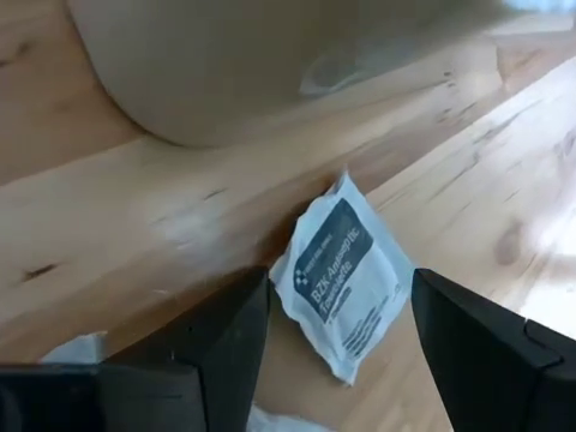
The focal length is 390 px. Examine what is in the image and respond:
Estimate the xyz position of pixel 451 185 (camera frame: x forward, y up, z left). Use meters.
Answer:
(0.149, 0.012, -0.064)

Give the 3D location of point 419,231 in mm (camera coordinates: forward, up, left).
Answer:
(135, -5, -46)

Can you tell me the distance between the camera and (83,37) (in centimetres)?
7.8

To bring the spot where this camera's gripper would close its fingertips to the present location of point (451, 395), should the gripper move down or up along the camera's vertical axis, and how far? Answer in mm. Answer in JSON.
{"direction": "down", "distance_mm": 18}

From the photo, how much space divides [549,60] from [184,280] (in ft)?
0.776

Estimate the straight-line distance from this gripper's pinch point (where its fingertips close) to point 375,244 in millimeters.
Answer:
18

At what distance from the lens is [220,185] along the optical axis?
9.4cm

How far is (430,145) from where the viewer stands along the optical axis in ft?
0.470

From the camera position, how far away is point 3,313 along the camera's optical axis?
0.067m

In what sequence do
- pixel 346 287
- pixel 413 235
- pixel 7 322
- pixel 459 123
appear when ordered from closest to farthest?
pixel 7 322 → pixel 346 287 → pixel 413 235 → pixel 459 123

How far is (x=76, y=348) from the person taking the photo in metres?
0.073

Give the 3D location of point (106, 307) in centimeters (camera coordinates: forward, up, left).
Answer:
(7.6, -1.8, 3.5)

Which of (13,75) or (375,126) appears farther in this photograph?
(375,126)

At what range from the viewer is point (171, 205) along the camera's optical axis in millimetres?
86

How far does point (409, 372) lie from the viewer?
12.6cm

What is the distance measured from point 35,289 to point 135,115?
3.8 cm

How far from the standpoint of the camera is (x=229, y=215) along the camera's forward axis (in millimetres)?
95

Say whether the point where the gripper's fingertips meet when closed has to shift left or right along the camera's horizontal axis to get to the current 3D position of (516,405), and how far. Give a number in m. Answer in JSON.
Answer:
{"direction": "right", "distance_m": 0.022}

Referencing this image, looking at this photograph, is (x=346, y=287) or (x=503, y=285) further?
(x=503, y=285)

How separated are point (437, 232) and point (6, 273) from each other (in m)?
0.126

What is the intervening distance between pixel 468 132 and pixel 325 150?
0.263 feet

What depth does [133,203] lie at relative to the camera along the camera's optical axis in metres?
0.081

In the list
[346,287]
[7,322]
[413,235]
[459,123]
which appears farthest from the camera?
[459,123]

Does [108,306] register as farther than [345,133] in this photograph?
No

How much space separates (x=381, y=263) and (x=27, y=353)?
8.9cm

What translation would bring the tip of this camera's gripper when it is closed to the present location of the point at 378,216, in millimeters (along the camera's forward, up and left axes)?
(11, 20, -14)
